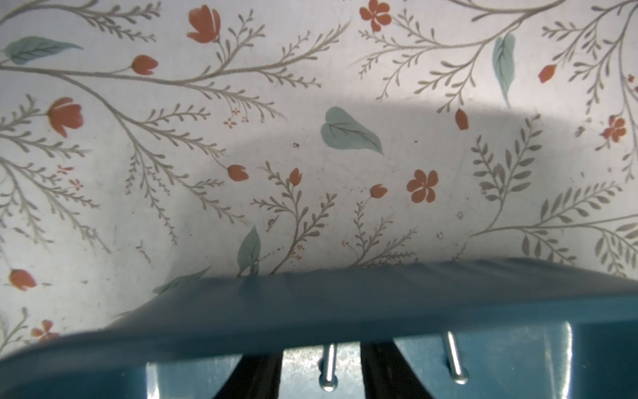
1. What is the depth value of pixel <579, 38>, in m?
Pixel <579, 38> lies at roughly 0.112 m from the camera.
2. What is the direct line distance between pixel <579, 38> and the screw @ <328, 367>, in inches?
Between pixel <579, 38> and the screw @ <328, 367>, the distance is 7.8 in.
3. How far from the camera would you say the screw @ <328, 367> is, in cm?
The camera sees the screw @ <328, 367> at a depth of 11.1 cm.
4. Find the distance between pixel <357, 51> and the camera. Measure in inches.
The z-distance from the camera to pixel <357, 51> is 4.2 in.
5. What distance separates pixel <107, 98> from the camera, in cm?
Along the camera's viewing axis, pixel <107, 98> is 10.1 cm out.
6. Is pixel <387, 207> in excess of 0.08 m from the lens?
yes
